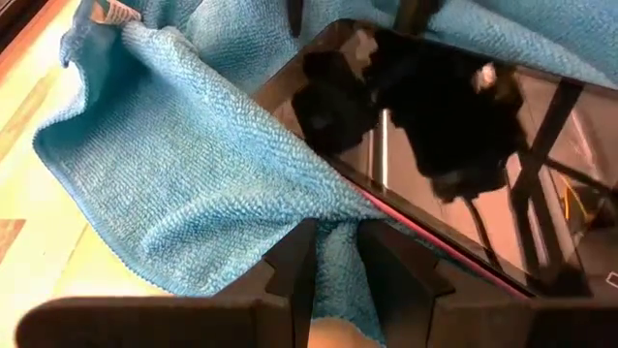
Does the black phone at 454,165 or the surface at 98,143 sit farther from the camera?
surface at 98,143
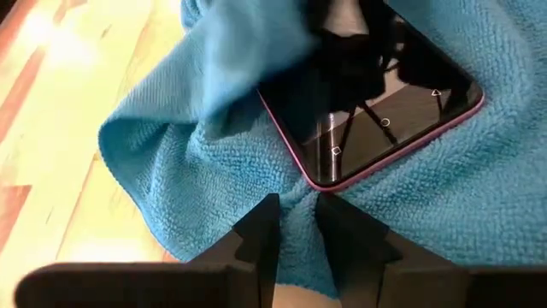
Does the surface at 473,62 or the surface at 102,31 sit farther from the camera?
surface at 102,31
